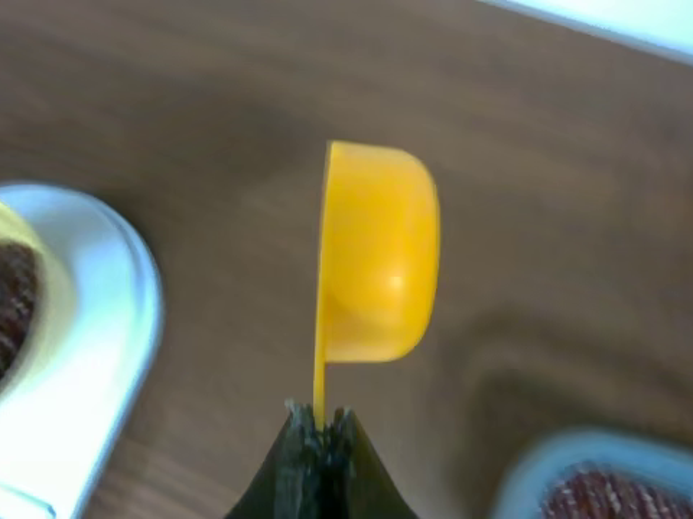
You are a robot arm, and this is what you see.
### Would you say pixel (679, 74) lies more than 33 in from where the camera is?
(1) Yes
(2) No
(2) No

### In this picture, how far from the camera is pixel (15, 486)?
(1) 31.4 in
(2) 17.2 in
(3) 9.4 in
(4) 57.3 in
(3) 9.4 in

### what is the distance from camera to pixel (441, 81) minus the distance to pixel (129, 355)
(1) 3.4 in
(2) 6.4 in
(1) 3.4 in

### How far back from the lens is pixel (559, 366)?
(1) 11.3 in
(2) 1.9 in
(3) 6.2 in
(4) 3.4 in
(1) 11.3 in

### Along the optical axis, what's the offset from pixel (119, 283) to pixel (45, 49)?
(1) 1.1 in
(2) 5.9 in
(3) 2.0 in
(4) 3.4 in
(4) 3.4 in

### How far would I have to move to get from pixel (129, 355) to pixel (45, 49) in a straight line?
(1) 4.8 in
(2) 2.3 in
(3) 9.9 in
(3) 9.9 in

